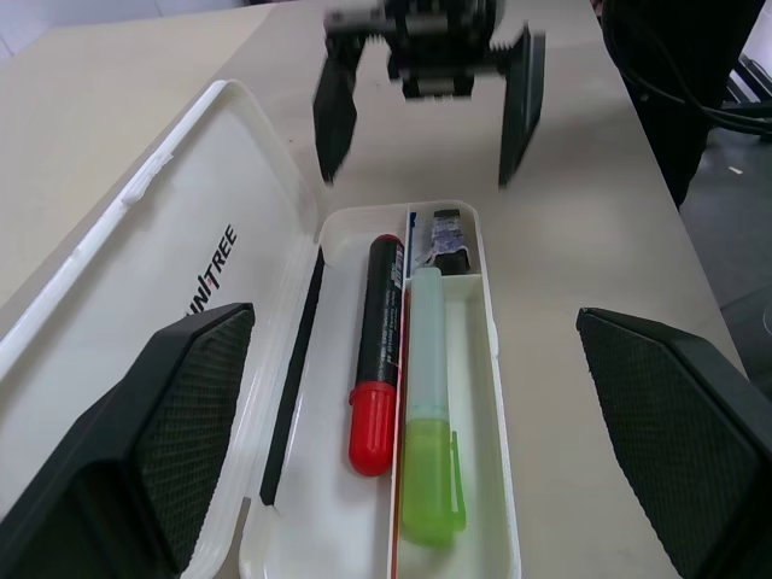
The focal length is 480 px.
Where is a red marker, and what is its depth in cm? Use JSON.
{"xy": [374, 395], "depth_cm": 19.5}
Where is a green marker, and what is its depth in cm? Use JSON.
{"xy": [430, 519], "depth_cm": 15.8}
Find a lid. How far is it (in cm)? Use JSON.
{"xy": [212, 226], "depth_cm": 19.6}
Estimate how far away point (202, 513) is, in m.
0.075
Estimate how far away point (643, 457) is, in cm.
7.8
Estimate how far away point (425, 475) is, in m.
0.167
